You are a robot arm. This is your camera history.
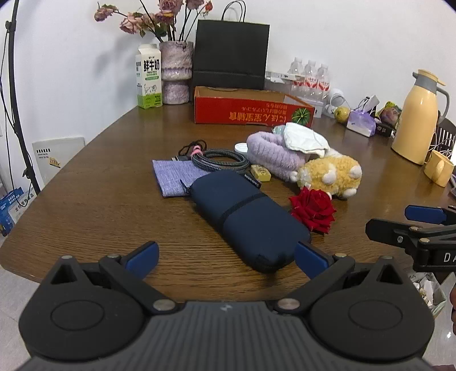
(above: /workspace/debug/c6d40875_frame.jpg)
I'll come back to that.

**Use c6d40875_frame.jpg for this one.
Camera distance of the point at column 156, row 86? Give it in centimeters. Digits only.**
65.7

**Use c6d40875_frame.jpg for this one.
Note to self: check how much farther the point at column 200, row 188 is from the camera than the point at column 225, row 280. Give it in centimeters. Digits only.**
6.0

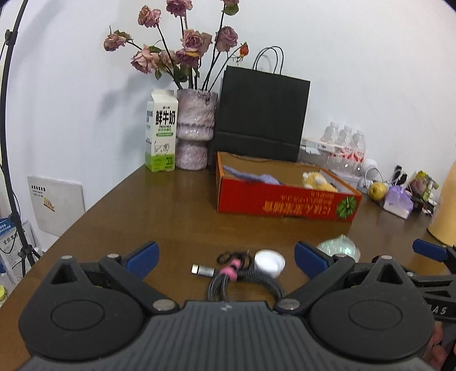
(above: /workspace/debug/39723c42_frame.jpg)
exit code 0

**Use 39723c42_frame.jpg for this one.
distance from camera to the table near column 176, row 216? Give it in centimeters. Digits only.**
37.7

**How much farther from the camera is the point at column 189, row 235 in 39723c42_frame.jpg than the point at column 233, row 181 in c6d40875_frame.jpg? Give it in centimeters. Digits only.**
8.6

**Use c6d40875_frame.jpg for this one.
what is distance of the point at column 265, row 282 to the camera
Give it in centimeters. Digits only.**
17.7

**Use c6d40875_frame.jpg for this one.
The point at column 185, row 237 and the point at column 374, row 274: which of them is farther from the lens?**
point at column 185, row 237

